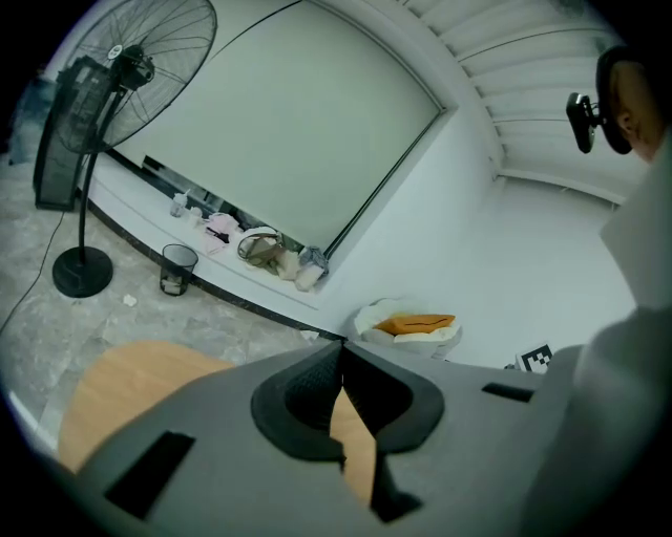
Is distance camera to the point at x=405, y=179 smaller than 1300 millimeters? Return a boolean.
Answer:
true
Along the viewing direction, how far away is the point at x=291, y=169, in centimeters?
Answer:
100.0 centimeters
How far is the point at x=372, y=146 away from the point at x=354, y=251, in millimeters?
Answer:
859 millimeters
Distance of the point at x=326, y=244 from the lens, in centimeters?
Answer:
135.8 centimeters
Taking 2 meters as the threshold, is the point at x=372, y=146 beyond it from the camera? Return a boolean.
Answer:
false
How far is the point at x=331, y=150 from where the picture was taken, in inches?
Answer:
39.8 inches
